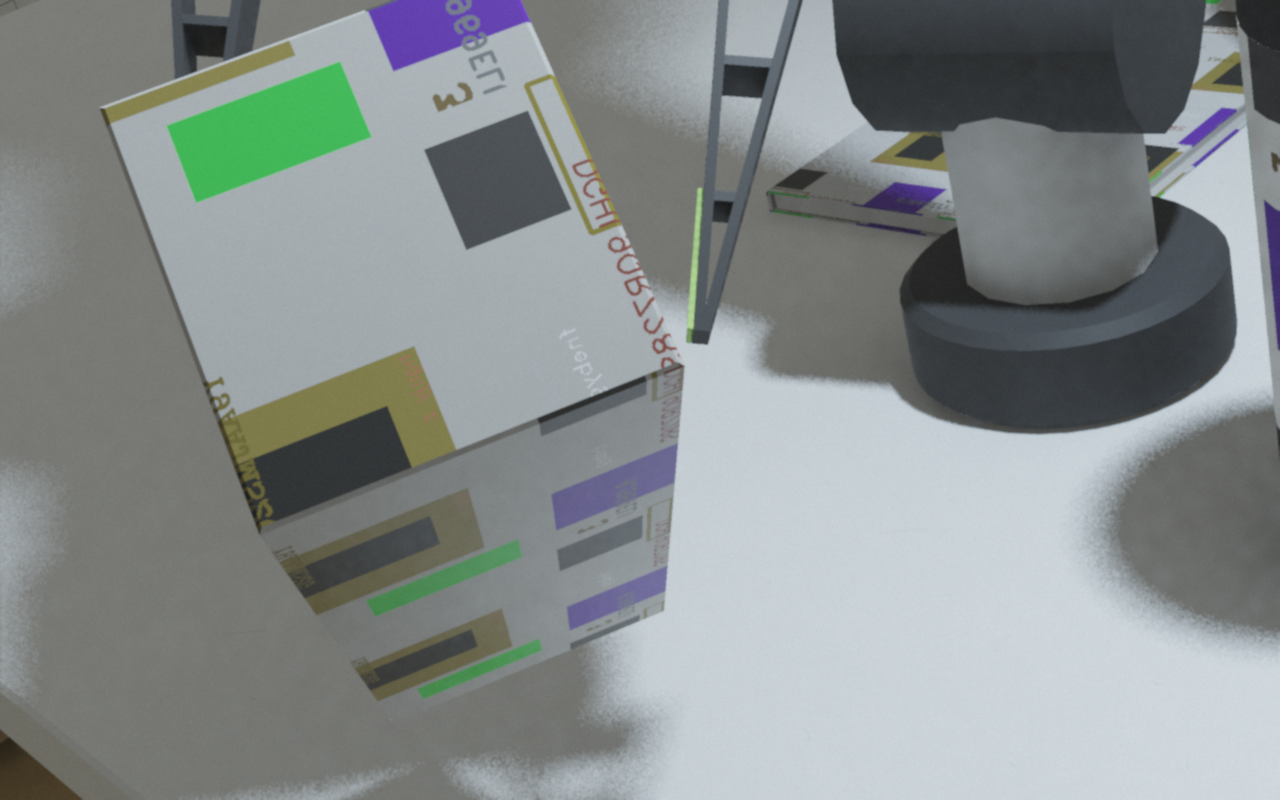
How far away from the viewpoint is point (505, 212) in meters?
0.323

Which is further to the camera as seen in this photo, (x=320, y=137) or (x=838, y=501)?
(x=838, y=501)

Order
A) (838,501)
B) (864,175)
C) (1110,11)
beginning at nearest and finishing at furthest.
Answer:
(1110,11)
(838,501)
(864,175)

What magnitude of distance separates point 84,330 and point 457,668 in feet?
1.677

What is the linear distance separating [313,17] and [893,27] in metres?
0.707

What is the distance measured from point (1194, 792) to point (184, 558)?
0.365 metres

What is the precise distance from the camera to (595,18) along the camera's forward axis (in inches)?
44.69

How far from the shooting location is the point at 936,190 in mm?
815

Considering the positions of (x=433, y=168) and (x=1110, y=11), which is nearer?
(x=433, y=168)

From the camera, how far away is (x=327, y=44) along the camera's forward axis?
33.2 cm

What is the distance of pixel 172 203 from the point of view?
32.3 centimetres

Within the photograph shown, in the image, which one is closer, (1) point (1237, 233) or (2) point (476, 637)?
(2) point (476, 637)

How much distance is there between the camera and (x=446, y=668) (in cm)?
45.2

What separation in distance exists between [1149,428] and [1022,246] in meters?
0.069

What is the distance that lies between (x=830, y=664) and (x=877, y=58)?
18.6 cm

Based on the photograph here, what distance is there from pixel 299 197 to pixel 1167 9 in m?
0.377

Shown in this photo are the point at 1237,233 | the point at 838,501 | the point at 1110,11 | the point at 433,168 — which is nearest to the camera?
the point at 433,168

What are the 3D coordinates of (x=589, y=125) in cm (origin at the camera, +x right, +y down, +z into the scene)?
(-2.4, -13.2, 99.4)

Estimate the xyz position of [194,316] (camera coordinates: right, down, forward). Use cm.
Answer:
(-6.8, -1.3, 31.8)

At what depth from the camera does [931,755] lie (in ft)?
1.760

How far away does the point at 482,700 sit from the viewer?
603 millimetres

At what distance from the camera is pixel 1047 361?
0.645 m

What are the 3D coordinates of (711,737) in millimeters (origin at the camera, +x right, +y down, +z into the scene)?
(19, 92, 564)
